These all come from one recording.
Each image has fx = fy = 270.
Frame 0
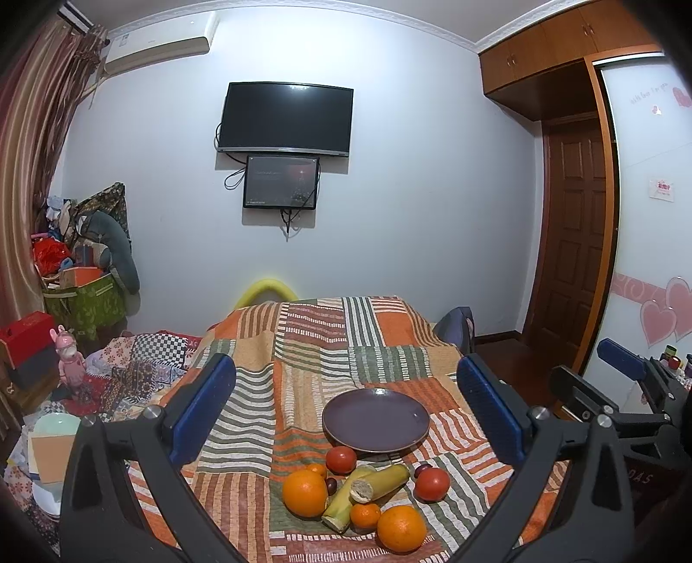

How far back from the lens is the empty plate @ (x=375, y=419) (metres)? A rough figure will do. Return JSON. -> {"result_m": 0.4}
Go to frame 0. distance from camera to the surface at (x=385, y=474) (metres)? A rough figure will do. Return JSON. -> {"result_m": 0.3}
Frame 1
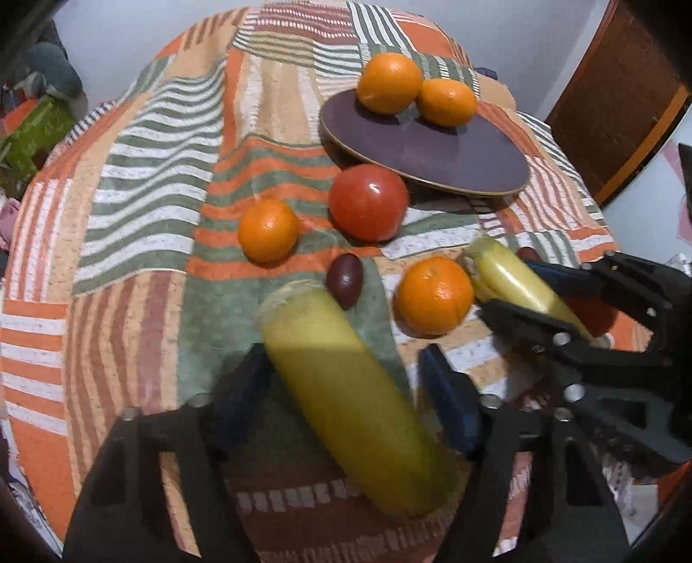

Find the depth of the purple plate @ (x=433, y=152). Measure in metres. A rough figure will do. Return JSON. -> {"result_m": 0.2}
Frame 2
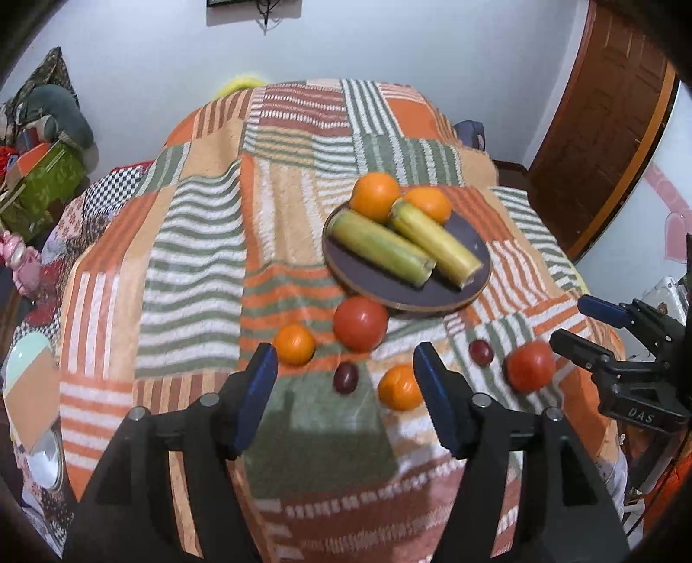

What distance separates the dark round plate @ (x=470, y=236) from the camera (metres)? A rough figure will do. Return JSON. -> {"result_m": 0.3}
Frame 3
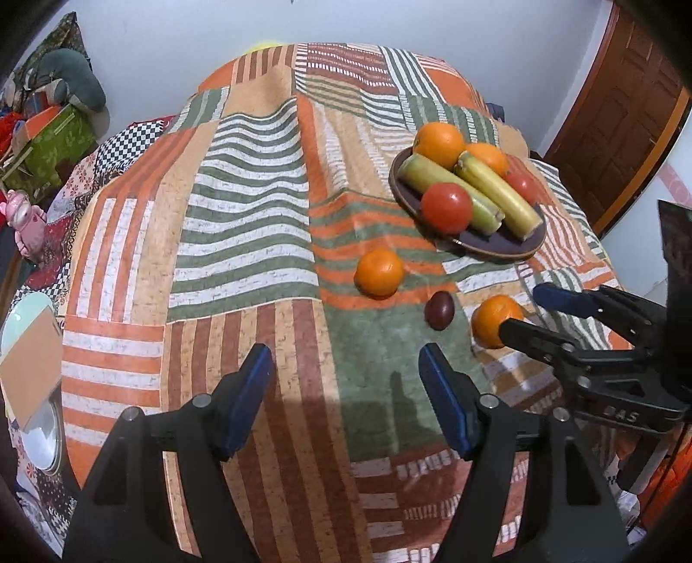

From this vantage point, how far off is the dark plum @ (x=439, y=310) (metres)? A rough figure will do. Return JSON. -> {"result_m": 0.2}
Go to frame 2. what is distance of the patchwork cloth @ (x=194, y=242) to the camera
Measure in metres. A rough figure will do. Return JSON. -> {"result_m": 0.3}
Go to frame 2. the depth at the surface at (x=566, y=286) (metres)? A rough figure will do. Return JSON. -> {"result_m": 0.3}
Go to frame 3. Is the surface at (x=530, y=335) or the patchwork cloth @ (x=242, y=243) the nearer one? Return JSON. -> {"result": "surface at (x=530, y=335)"}
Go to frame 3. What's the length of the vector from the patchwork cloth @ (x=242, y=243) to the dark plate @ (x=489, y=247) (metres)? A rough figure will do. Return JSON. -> {"result_m": 0.2}
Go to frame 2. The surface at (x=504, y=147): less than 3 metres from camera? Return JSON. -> {"result": true}
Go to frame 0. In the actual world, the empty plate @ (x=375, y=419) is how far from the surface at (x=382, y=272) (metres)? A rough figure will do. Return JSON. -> {"result_m": 1.2}
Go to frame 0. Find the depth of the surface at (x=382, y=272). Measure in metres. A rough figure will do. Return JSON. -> {"result_m": 1.6}
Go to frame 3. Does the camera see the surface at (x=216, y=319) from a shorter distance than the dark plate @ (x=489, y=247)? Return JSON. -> {"result": true}
